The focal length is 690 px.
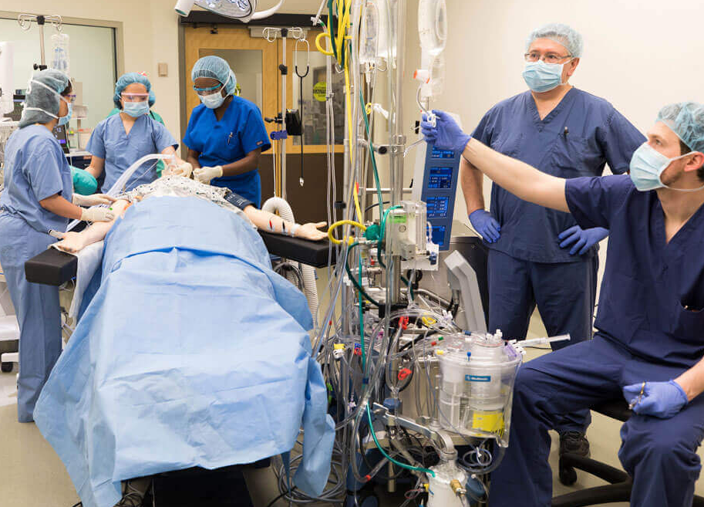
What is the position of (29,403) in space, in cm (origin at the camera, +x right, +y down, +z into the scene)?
(-123, 57, 264)

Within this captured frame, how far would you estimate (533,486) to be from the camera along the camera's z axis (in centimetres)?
172

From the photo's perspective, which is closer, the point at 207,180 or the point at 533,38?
the point at 533,38

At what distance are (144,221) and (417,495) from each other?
1.12m

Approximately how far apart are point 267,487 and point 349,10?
1483 mm

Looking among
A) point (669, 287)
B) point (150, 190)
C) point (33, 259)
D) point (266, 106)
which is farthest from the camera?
point (266, 106)

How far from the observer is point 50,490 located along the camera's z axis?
7.11ft

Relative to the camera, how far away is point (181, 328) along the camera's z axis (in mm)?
1622

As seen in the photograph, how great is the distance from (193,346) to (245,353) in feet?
0.43

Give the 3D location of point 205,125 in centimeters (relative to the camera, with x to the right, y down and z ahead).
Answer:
(-70, -61, 329)

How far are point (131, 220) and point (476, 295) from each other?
112cm

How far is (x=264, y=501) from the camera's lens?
6.95 feet

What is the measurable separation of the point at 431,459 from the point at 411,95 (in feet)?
15.2

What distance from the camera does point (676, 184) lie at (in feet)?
5.44

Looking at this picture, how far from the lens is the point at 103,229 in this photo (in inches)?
99.6

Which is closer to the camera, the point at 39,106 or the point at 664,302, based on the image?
the point at 664,302

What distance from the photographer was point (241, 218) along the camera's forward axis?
96.7 inches

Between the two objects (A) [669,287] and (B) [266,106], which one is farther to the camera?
(B) [266,106]

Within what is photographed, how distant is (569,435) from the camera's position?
7.66 ft

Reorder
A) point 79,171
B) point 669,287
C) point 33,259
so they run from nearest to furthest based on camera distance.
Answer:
1. point 669,287
2. point 33,259
3. point 79,171

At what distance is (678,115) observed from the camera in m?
1.61

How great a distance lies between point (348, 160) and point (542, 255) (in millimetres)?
714

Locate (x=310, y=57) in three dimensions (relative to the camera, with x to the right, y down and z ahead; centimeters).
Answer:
(-37, -175, 616)
